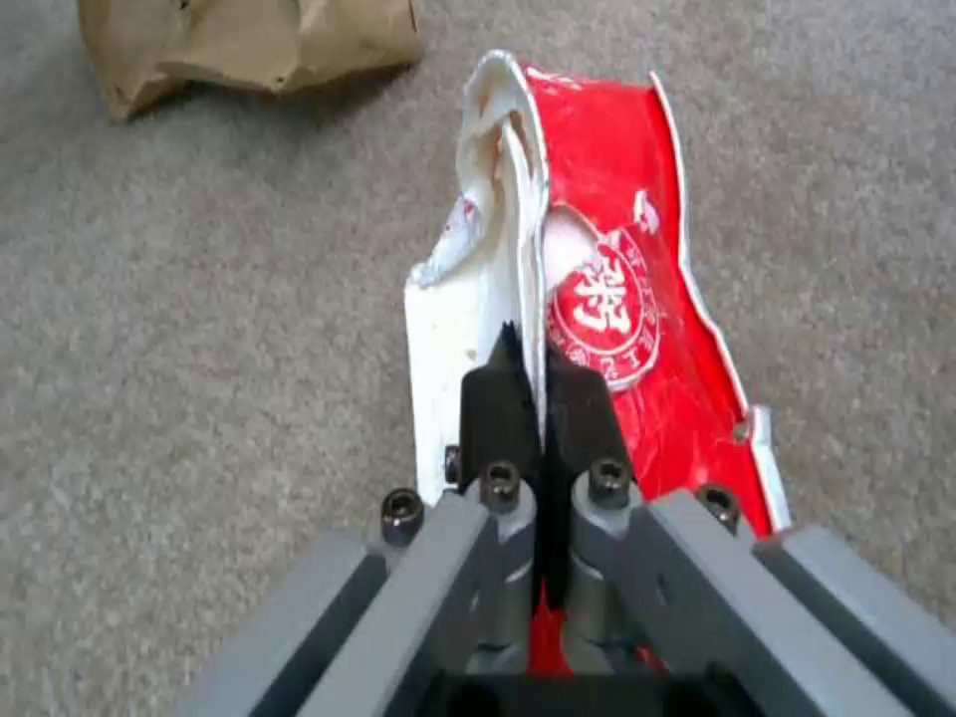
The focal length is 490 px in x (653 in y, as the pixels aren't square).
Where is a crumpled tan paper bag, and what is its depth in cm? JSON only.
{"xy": [239, 41], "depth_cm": 20.4}
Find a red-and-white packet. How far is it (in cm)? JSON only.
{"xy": [608, 290], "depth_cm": 14.6}
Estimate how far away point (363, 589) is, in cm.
7.3
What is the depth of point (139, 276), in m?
0.191
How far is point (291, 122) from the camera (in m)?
0.226
